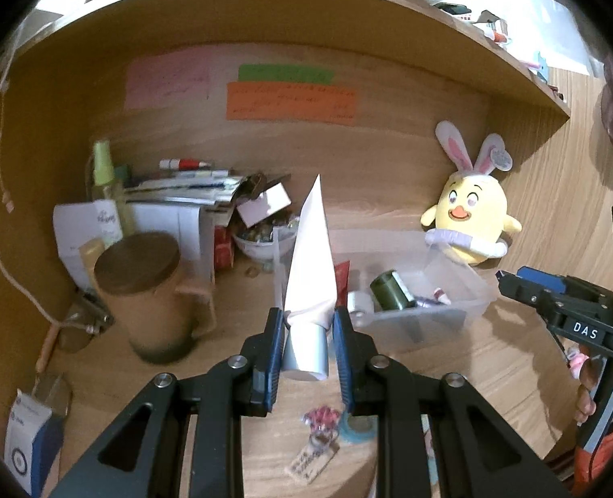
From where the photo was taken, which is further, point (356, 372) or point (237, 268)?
point (237, 268)

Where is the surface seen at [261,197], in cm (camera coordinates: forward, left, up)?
(34.0, 6.3, 7.2)

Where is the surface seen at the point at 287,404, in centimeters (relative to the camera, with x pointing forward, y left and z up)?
(19.9, 1.8, -14.5)

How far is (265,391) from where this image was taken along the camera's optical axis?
2.57 inches

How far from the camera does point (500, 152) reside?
1.171ft

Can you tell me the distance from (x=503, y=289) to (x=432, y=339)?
121 mm

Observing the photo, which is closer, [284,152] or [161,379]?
[161,379]

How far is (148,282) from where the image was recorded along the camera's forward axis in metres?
0.17

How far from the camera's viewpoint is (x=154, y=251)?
194 mm

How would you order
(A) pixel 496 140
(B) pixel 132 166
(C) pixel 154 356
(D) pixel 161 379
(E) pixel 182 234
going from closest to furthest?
(D) pixel 161 379
(C) pixel 154 356
(E) pixel 182 234
(B) pixel 132 166
(A) pixel 496 140

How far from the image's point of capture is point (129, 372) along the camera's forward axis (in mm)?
194

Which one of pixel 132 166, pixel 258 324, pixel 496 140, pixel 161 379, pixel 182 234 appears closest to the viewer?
pixel 161 379

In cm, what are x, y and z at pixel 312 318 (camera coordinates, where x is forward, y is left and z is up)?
(11.6, -0.3, -3.3)

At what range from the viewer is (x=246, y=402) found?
0.06 metres

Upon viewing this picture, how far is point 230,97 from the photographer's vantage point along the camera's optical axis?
0.32 meters

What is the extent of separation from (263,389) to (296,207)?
0.39m

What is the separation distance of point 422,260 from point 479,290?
5.21 inches

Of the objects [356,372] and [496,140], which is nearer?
[356,372]

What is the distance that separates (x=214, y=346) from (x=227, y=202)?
0.533ft

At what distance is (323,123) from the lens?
0.37 m

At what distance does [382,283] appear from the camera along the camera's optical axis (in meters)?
0.29

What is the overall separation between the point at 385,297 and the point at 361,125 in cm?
28.6

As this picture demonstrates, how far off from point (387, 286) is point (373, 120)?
284mm
